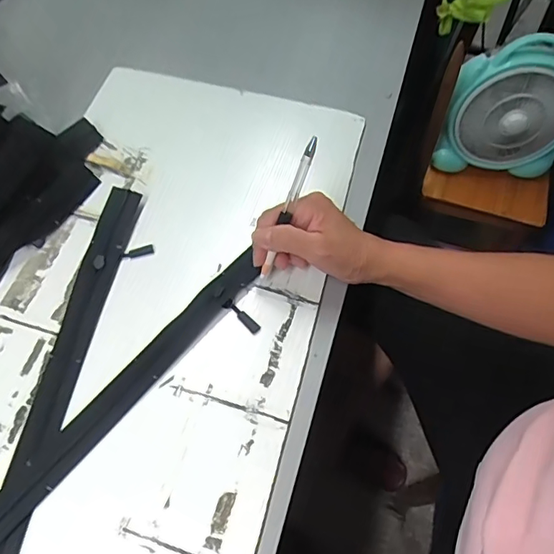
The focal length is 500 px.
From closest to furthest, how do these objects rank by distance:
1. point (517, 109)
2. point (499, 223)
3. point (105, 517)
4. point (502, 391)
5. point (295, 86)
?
point (105, 517) < point (502, 391) < point (517, 109) < point (499, 223) < point (295, 86)

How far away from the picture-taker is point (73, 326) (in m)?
0.459

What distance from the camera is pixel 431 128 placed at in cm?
85.6

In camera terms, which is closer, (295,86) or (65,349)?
(65,349)

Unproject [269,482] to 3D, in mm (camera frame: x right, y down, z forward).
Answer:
(-6, 163, 403)

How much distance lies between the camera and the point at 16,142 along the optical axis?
0.483 meters

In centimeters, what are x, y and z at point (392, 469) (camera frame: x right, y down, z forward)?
(24.7, 41.2, 107.7)

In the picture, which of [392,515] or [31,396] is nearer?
[31,396]

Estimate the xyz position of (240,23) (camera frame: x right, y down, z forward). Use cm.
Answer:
(-7.3, -51.3, 102.5)

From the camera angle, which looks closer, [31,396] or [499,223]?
[31,396]

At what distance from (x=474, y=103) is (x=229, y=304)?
59.7 centimetres

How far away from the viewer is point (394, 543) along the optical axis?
1.032 metres

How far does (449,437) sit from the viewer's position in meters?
0.607

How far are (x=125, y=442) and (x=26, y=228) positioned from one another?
0.227m

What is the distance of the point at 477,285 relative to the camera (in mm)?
453

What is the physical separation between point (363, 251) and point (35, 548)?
349 mm

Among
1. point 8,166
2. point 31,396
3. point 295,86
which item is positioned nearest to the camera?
point 31,396

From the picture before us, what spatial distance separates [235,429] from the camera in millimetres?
420

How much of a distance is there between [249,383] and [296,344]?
5.5 centimetres

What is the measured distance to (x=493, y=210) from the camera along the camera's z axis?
89.9 centimetres

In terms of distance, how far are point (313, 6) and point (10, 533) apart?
830mm

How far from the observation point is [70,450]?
40.8cm

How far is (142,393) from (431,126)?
66.5 centimetres
